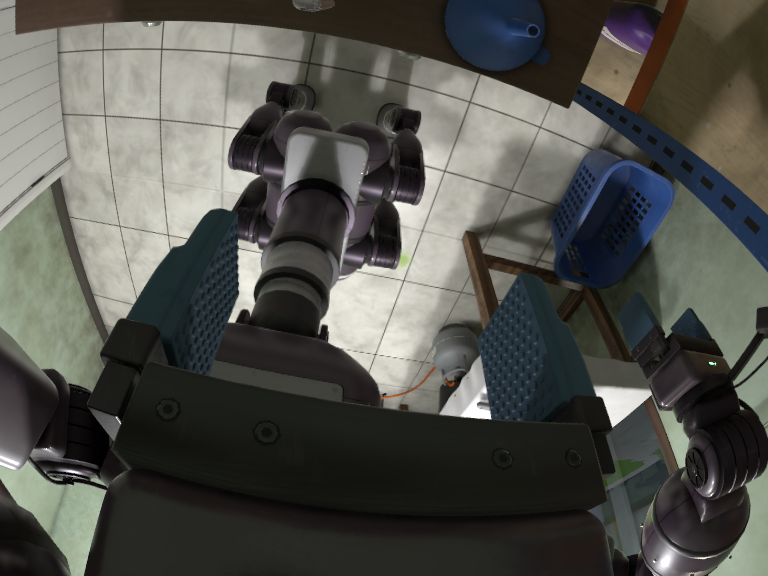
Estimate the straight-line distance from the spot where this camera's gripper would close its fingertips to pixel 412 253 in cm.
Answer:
161.9

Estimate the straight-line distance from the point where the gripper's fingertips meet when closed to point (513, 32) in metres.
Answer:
0.296

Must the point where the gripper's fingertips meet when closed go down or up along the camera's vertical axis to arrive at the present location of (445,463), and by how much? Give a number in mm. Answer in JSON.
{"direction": "down", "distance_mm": 33}

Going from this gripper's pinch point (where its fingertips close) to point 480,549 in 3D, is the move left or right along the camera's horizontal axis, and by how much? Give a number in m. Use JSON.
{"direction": "right", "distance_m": 0.019}

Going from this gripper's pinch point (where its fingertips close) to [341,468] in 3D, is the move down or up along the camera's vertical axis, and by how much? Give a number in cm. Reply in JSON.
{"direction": "down", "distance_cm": 3.1}

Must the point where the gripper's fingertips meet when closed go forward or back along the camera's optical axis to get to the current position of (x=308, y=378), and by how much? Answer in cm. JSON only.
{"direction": "forward", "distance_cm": 31.0}

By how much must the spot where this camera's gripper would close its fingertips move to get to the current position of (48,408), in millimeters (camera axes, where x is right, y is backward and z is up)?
(-306, -111, -113)

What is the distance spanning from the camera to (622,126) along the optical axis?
42.4 centimetres

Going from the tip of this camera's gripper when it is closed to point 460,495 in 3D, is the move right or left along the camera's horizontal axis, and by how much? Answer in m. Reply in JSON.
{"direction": "right", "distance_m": 0.017}

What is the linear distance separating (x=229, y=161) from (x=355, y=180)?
330 millimetres

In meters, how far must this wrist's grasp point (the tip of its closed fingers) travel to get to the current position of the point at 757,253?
0.342

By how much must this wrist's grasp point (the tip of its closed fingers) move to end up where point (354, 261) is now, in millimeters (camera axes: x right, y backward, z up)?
(-78, -926, 72)

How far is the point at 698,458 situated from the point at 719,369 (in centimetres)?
9.8

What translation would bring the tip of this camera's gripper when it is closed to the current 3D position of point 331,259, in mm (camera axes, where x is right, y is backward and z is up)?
(-99, -605, 54)

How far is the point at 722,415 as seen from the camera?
0.776 ft

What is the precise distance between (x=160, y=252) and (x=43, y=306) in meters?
0.761

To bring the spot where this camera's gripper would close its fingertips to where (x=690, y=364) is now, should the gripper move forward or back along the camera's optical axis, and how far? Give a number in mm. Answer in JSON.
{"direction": "forward", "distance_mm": 129}

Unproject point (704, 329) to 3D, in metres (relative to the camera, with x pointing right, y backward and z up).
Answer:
(0.368, -0.327, -0.048)

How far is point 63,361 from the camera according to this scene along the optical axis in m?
1.671

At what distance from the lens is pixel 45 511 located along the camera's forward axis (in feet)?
4.415
